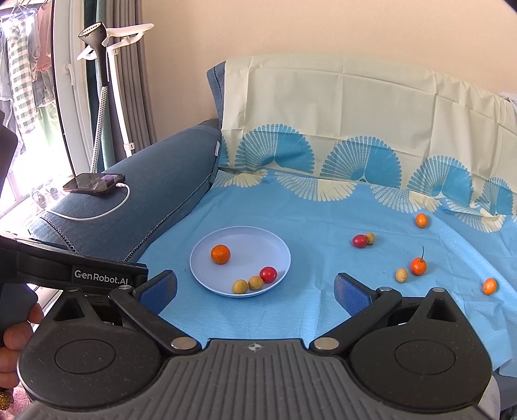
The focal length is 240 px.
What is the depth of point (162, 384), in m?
0.041
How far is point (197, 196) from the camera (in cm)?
70.6
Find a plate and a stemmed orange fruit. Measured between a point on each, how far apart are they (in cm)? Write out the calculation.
Plate: at (200, 262), depth ≈ 47.2 cm
Stemmed orange fruit: at (418, 265), depth ≈ 41.8 cm
Difference across the image ≈ 45.2 cm
Depth difference = 47.2 - 41.8 = 5.4 cm
Total distance = sqrt(difference across the image^2 + depth difference^2) = sqrt(45.2^2 + 5.4^2) = 45.5 cm
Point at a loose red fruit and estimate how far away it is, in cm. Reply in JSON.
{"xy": [359, 241], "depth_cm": 50.5}
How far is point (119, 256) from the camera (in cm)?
41.7
